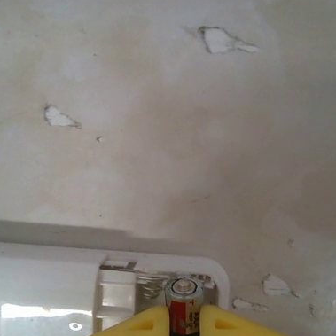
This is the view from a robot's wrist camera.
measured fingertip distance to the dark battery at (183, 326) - 5 mm
